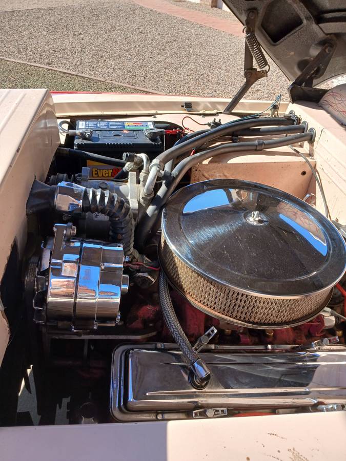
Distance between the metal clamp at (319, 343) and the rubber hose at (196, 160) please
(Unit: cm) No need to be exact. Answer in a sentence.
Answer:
The estimated distance from the rubber hose at (196, 160) to the metal clamp at (319, 343) is 47cm.
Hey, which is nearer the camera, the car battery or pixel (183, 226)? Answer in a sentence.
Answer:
Between pixel (183, 226) and the car battery, the nearer to the camera turns out to be pixel (183, 226).
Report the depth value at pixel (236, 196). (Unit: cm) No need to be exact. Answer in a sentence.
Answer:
Seen from the camera, pixel (236, 196) lies at a depth of 119cm.
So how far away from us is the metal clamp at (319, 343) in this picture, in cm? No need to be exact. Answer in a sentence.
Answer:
The distance between the lens and the metal clamp at (319, 343) is 114cm.
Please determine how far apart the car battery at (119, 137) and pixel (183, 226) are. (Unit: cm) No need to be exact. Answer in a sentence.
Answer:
The Euclidean distance from the car battery at (119, 137) to pixel (183, 226) measures 46cm.
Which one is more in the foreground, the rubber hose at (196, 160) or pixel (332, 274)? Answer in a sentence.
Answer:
In this photo, of the rubber hose at (196, 160) and pixel (332, 274), the one closer to the camera is pixel (332, 274).
